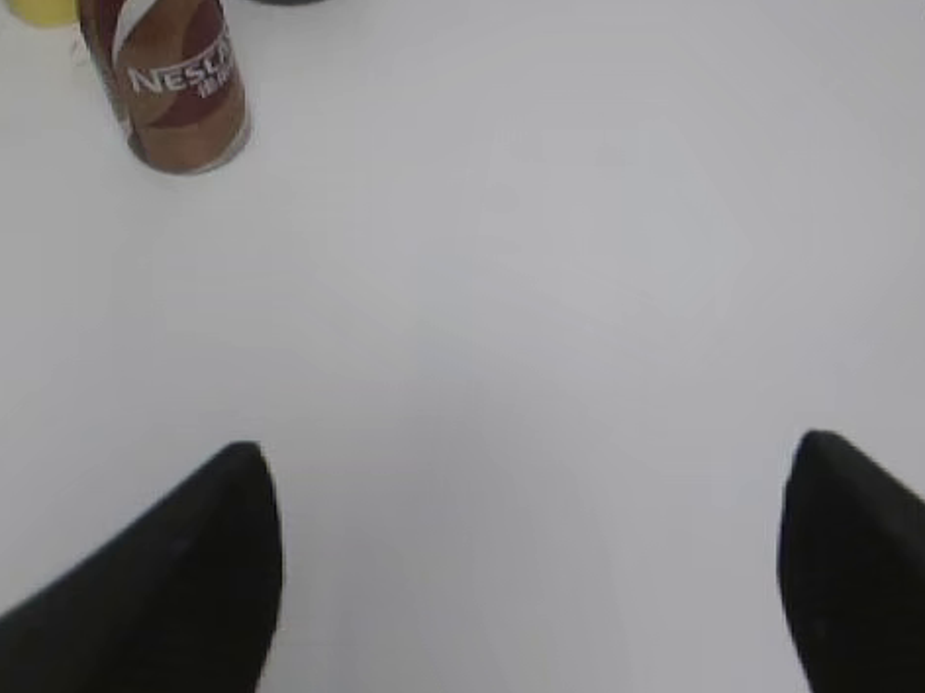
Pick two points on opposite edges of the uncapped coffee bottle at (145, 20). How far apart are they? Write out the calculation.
Real size: about 5.4 cm
Endpoints: (85, 37), (219, 1)
Apparent size = sqrt((219 - 85)^2 + (37 - 1)^2) = 139 px
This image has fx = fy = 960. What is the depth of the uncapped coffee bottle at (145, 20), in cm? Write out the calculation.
Distance = focal length * real size / apparent size = 960 * 5.4 / 139 = 37.3 cm
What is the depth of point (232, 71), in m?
0.42
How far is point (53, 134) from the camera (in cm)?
44.4
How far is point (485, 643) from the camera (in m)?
0.33
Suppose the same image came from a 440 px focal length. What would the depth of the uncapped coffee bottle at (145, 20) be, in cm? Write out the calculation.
Distance = focal length * real size / apparent size = 440 * 5.4 / 139 = 17.1 cm
